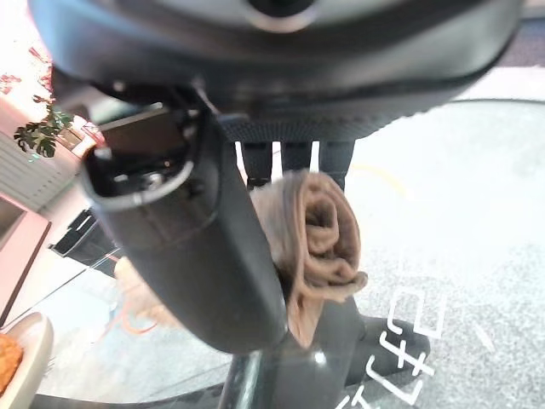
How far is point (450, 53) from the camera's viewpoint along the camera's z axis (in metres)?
0.04

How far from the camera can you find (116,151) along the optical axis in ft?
0.17

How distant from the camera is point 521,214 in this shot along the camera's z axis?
12.5cm

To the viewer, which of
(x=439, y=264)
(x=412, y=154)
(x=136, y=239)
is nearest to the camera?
(x=136, y=239)

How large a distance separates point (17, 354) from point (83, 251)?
54.8 centimetres

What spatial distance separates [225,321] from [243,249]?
22 millimetres

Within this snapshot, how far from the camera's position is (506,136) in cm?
15.3

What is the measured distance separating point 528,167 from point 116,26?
18.9 centimetres

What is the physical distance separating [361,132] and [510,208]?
0.387 feet

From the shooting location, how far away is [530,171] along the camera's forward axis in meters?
0.13

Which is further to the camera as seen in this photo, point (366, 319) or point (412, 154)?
point (412, 154)

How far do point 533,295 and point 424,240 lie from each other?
0.05m

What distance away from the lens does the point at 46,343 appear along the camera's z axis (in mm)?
283

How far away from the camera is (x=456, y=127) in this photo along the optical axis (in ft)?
0.59

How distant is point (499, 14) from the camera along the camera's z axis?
0.04 m

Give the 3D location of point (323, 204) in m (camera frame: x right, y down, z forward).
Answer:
(0.021, -0.003, 0.100)

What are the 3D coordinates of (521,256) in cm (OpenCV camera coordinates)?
(11.5, 2.0, 11.6)

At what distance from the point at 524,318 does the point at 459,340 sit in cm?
2.6

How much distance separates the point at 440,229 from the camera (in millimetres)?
146

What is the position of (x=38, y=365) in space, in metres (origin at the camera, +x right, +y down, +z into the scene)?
(-0.237, 0.156, 0.256)

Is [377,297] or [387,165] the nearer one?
[377,297]

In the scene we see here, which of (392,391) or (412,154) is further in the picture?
(412,154)

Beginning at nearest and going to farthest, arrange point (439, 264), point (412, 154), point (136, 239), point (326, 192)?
1. point (136, 239)
2. point (326, 192)
3. point (439, 264)
4. point (412, 154)
